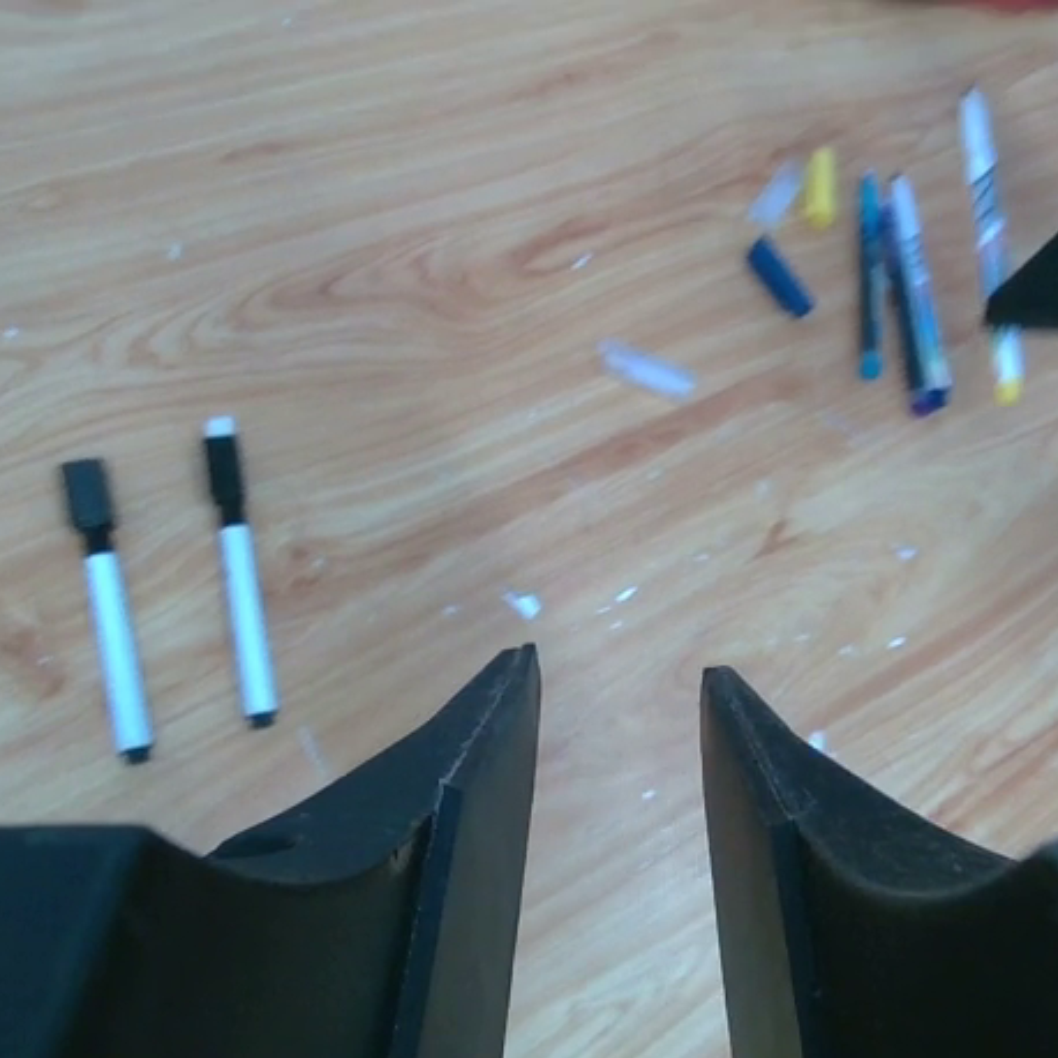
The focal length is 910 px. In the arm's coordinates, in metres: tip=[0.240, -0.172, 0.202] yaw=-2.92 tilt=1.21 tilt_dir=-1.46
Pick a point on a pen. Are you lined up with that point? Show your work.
Pen: at (88, 497)
Where the gripper would land if it went straight down: (464, 773)
Error right in the picture ~ -0.134 m
Error up in the picture ~ 0.082 m
Picture right, in the arm's axes = (cos(yaw), sin(yaw)) = (cos(-2.92), sin(-2.92)) = (-0.976, -0.220)
Picture up, in the arm's axes = (-sin(yaw), cos(yaw)) = (0.220, -0.976)
Move = error right * picture right + error up * picture up = -0.134 * (-0.976, -0.220) + 0.082 * (0.220, -0.976) = (0.149, -0.051) m
Target = tip + move = (0.240, -0.172) + (0.149, -0.051) = (0.389, -0.223) m
Length of the move = sqrt(0.149**2 + (-0.051)**2) = 0.157 m
Lined up (within 0.02 m)? 0.157 >= 0.02, so no
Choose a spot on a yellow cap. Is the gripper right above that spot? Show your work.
Yellow cap: at (818, 202)
Where the gripper would land if it went straight down: (464, 773)
Error right in the picture ~ 0.150 m
Error up in the picture ~ 0.283 m
Picture right, in the arm's axes = (cos(yaw), sin(yaw)) = (cos(-2.92), sin(-2.92)) = (-0.976, -0.220)
Picture up, in the arm's axes = (-sin(yaw), cos(yaw)) = (0.220, -0.976)
Move = error right * picture right + error up * picture up = 0.150 * (-0.976, -0.220) + 0.283 * (0.220, -0.976) = (-0.084, -0.309) m
Target = tip + move = (0.240, -0.172) + (-0.084, -0.309) = (0.156, -0.481) m
Length of the move = sqrt((-0.084)**2 + (-0.309)**2) = 0.320 m
Lined up (within 0.02 m)? 0.320 >= 0.02, so no
